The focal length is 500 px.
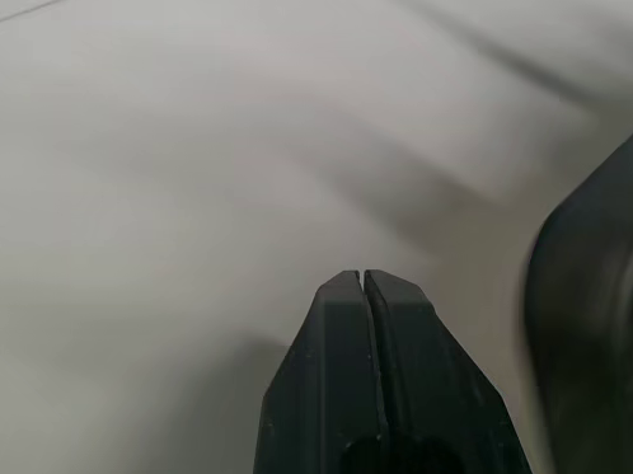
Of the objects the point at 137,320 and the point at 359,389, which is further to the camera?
the point at 137,320

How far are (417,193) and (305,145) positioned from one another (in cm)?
3.6

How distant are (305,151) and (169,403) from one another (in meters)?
0.080

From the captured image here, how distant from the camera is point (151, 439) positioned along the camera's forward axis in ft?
0.306

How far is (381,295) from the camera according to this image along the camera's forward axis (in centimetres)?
7.8

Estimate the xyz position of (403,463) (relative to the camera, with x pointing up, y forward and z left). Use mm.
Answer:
(-27, 58, -10)

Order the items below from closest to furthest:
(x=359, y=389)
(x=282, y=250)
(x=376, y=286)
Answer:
(x=359, y=389) → (x=376, y=286) → (x=282, y=250)

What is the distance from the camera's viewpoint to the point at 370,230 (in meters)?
0.134

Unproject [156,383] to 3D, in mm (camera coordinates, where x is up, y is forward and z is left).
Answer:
(-29, 100, 32)

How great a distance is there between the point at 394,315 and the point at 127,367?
0.059 metres

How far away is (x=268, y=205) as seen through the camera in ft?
0.434

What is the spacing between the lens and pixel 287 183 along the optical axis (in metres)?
0.138

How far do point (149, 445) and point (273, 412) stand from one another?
0.141 ft

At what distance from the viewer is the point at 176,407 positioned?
97mm

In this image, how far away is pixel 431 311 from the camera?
0.244ft

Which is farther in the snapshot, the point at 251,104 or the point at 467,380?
the point at 251,104

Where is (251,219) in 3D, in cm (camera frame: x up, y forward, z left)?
(0.5, 12.9, 1.7)

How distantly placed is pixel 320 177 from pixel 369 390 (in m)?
0.088

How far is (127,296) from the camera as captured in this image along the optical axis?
110 mm

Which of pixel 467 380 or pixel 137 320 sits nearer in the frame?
pixel 467 380

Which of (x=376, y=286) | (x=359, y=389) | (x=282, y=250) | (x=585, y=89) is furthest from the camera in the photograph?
(x=585, y=89)

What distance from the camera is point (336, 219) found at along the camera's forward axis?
134 mm
